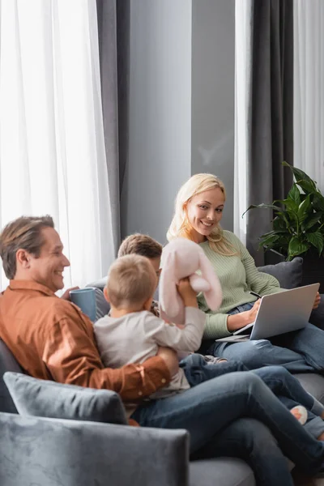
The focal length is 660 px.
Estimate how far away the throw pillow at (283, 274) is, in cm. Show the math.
Opposite edges: (258, 270), (302, 258)
Real size ≈ 23.8 cm
Size in pixels = √((302 - 258)² + (270 - 258)²) = 46 px
Depth = focal length · real size / size in pixels = 660 · 23.8 / 46 = 341.5 cm
